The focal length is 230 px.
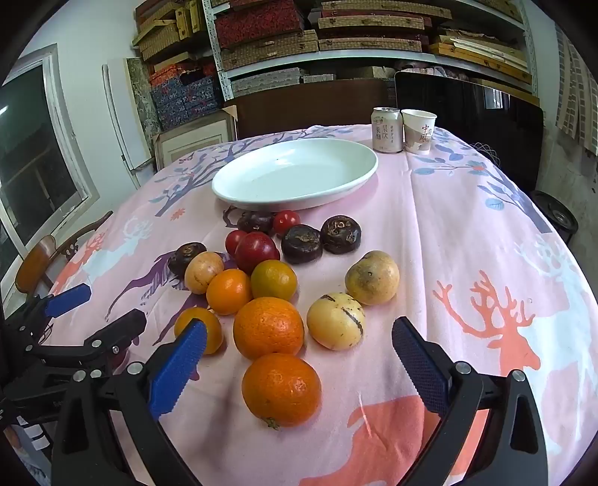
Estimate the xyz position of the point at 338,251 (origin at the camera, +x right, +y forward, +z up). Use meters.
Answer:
(0.037, 0.220, 0.003)

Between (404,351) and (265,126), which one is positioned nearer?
(404,351)

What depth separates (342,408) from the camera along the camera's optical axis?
0.12m

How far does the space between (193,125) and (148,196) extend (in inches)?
39.90

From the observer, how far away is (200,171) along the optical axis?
494mm

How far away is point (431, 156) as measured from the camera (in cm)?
36.6

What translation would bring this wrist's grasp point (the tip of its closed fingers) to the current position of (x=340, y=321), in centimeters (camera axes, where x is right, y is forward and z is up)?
(2.4, 0.9, -0.5)

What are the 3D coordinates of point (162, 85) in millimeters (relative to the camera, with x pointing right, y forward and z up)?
(-959, 1047, 1175)

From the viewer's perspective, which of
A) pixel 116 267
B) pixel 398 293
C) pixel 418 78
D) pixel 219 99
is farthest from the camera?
pixel 219 99

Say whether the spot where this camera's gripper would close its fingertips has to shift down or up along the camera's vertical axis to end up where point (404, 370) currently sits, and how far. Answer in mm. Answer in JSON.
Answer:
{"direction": "down", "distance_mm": 40}

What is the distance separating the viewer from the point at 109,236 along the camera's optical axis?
334 mm

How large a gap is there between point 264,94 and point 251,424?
1352 millimetres

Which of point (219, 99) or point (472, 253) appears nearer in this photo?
point (472, 253)

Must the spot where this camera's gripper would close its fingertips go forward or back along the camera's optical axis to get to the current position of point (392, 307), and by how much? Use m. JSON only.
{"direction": "forward", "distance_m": 0.038}

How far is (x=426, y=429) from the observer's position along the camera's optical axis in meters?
0.09

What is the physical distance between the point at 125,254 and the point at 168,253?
4.29 inches

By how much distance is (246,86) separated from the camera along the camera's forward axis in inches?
40.83

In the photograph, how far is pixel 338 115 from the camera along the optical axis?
3.392 ft

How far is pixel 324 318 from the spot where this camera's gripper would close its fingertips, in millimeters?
20

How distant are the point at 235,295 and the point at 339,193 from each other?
0.16m

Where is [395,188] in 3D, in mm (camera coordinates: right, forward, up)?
(135, 299, 95)

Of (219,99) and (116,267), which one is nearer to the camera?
(116,267)

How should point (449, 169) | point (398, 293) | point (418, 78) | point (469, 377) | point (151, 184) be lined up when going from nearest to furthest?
point (469, 377) → point (398, 293) → point (449, 169) → point (151, 184) → point (418, 78)

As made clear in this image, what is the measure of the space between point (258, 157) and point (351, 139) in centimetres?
23.4

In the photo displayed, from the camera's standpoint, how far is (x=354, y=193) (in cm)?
30.3

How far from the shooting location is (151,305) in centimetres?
20.8

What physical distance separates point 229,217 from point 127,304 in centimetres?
18.2
